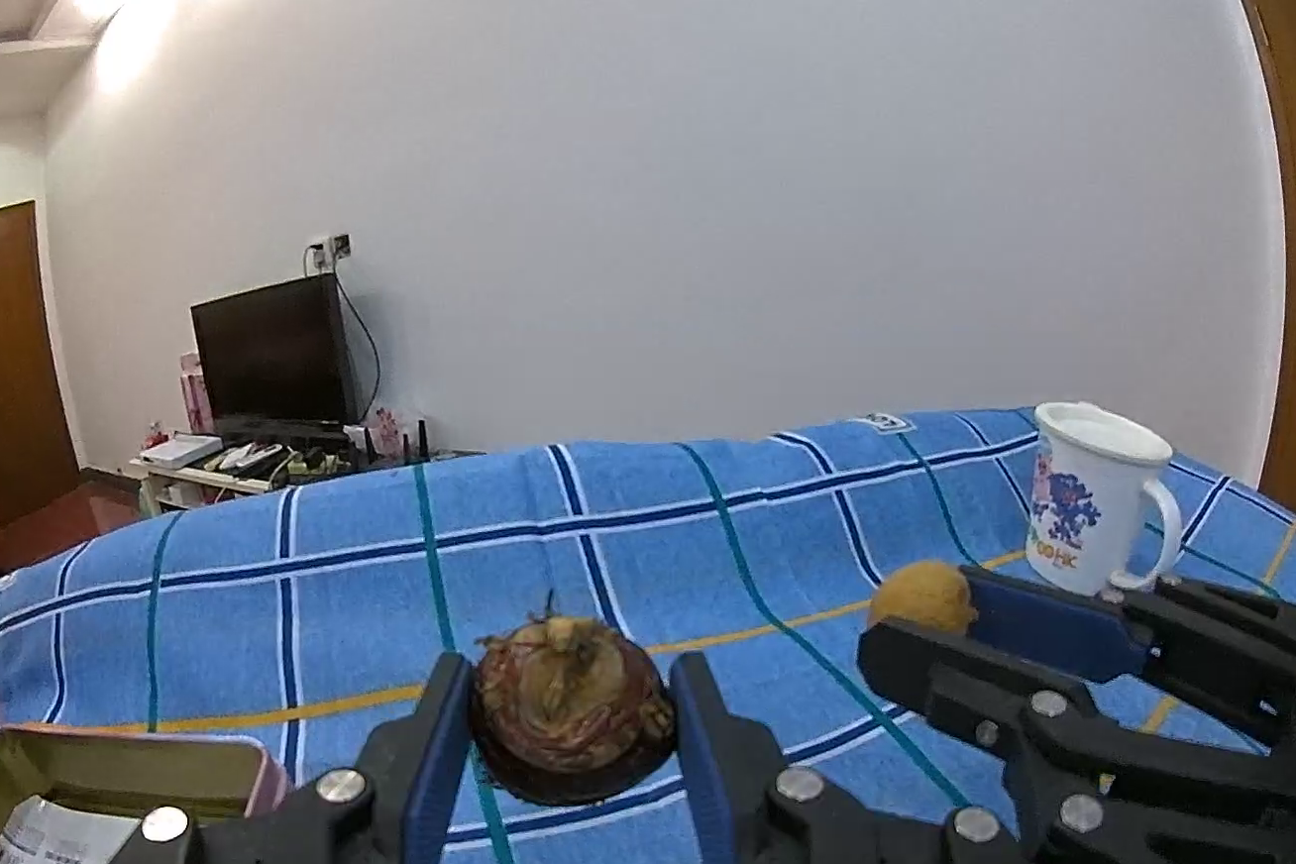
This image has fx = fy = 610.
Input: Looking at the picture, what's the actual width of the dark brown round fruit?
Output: approx. 3.6 cm
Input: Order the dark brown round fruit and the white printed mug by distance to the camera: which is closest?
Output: the dark brown round fruit
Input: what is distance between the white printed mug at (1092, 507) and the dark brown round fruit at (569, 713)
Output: approx. 32.5 cm
